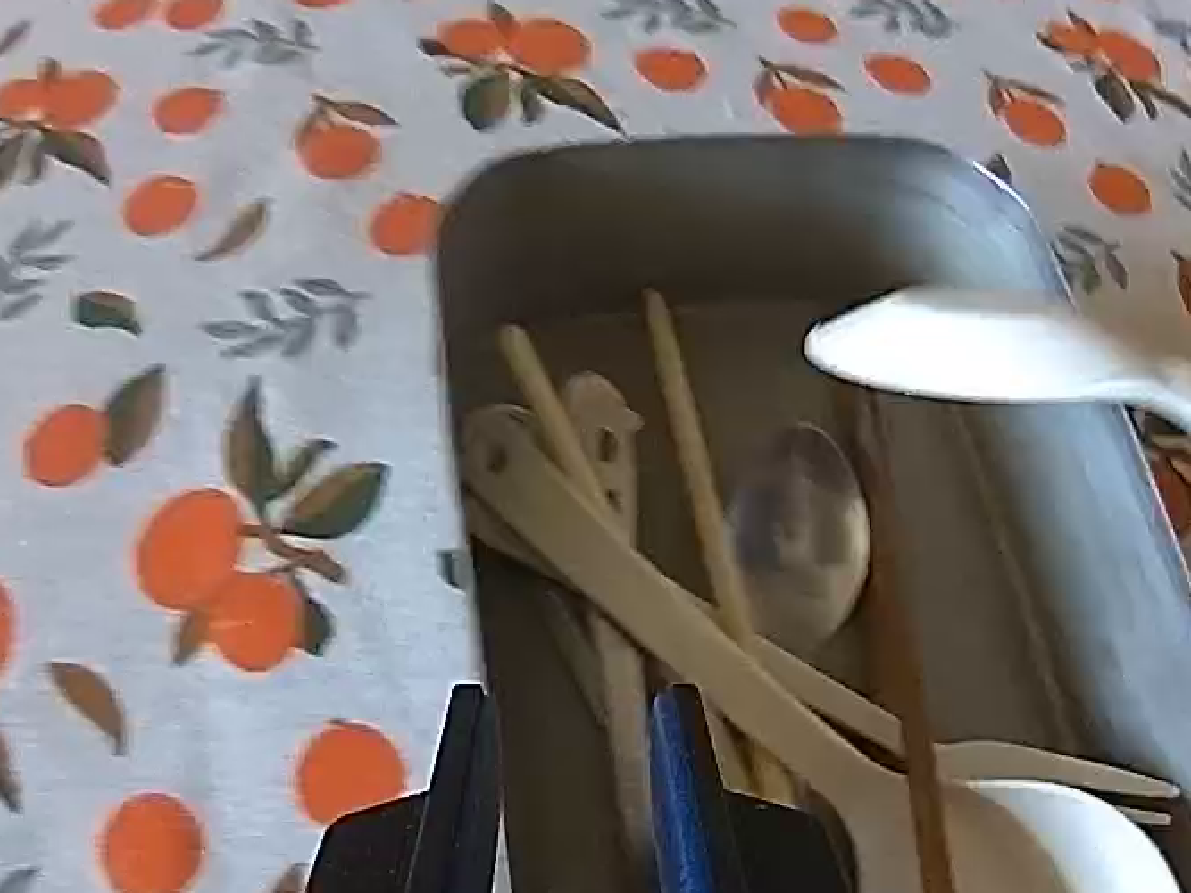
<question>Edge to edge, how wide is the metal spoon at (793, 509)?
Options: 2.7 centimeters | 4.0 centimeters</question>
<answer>2.7 centimeters</answer>
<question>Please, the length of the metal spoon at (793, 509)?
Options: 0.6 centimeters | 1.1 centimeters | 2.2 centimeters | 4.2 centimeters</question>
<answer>4.2 centimeters</answer>
